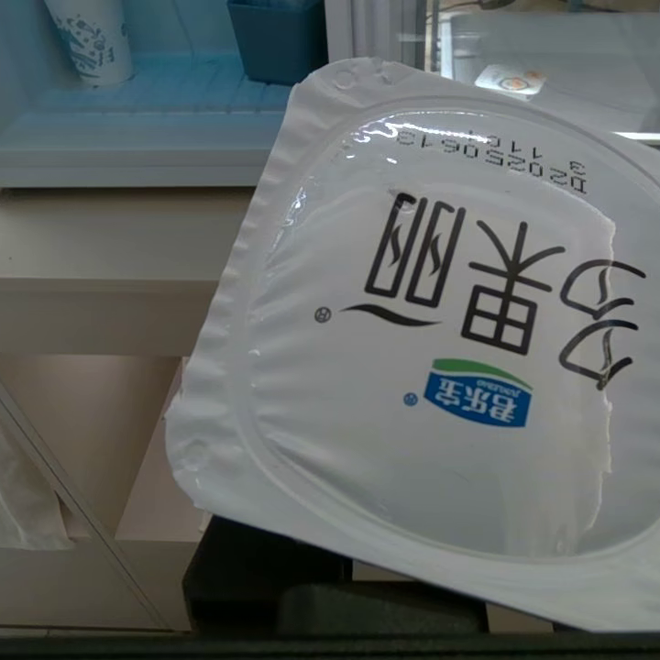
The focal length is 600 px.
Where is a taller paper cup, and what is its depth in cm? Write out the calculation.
Location: (89, 38)
Edge pixels: (65, 45), (126, 32)
Apparent span = sqrt((126 - 65)^2 + (45 - 32)^2) = 62 px
Actual span: about 6.0 cm
Distance = focal length * actual span / apparent span = 600 * 6.0 / 62 = 58.1 cm
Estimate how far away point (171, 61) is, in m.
0.644
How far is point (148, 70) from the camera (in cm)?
62.8
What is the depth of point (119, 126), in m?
0.549
